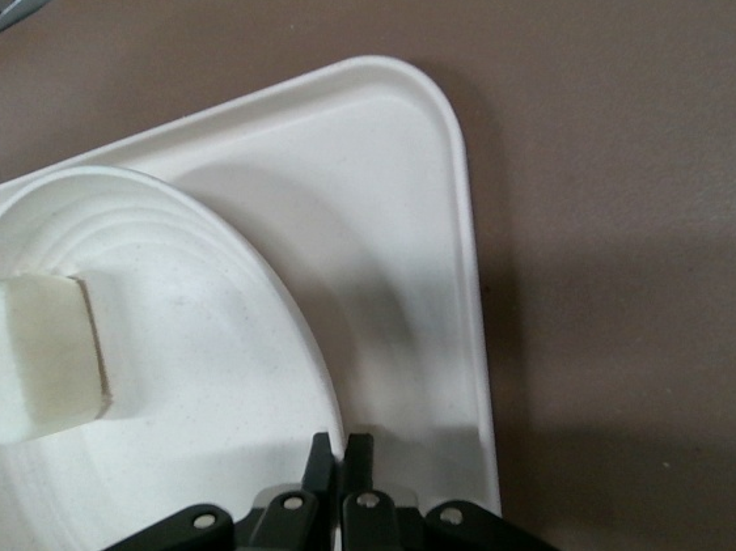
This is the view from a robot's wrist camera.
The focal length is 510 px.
Along the viewing direction, how far away is the point located at (26, 361)? (Unit: cm)
roughly 18.4cm

Where along the depth axis is the tray located at (386, 195), counting from the camera? (Unit: cm)
roughly 16.3cm

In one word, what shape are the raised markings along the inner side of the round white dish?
Curved

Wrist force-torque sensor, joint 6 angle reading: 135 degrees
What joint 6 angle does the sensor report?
The sensor reports a joint 6 angle of 135 degrees.

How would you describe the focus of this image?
The image is slightly soft, with little fine detail visible.

What's the depth of the plate located at (202, 354) in this frame? (Unit: cm)
roughly 18.6cm

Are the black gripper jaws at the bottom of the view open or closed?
Closed or nearly closed

